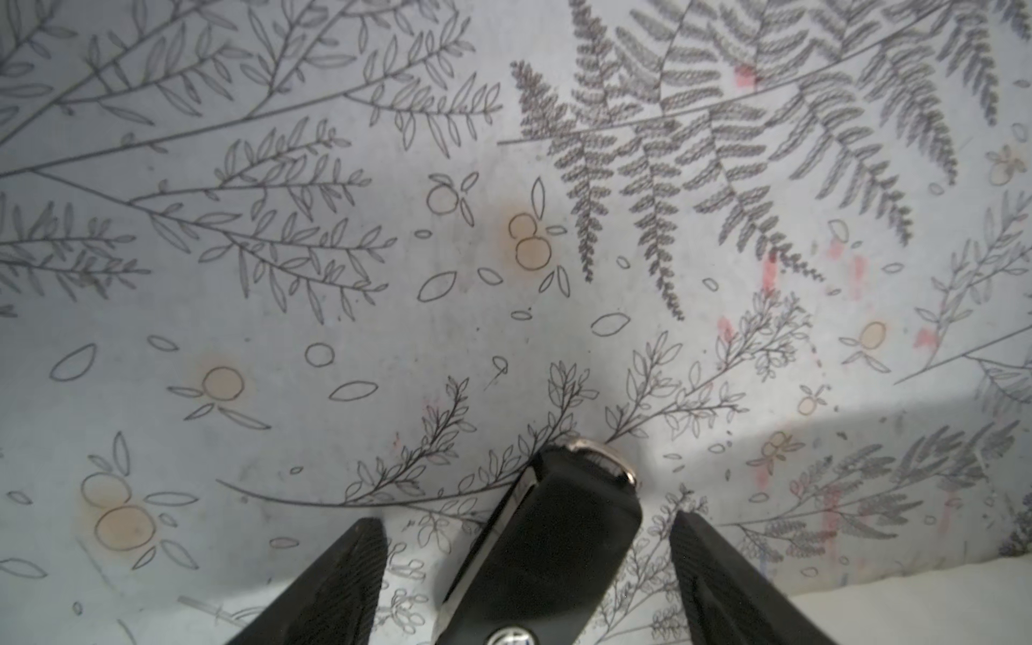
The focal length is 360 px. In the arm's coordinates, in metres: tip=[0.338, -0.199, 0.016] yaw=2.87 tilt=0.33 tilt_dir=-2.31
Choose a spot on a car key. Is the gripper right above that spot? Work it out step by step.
Car key: at (563, 503)
Where the gripper would land: (522, 529)
Error right in the picture ≈ 0.008 m
Error up in the picture ≈ 0.012 m
Picture right, in the arm's axes = (cos(yaw), sin(yaw)) = (cos(2.87), sin(2.87)) = (-0.963, 0.268)
Picture up, in the arm's axes = (-sin(yaw), cos(yaw)) = (-0.268, -0.963)
Move = error right × picture right + error up × picture up = 0.008 × (-0.963, 0.268) + 0.012 × (-0.268, -0.963) = (-0.011, -0.009) m
New position = tip + move = (0.338, -0.199) + (-0.011, -0.009) = (0.327, -0.208) m
Distance to move = √((-0.011)² + (-0.009)²) = 0.014 m
Lined up (within 0.02 m)? 0.014 < 0.02, so yes
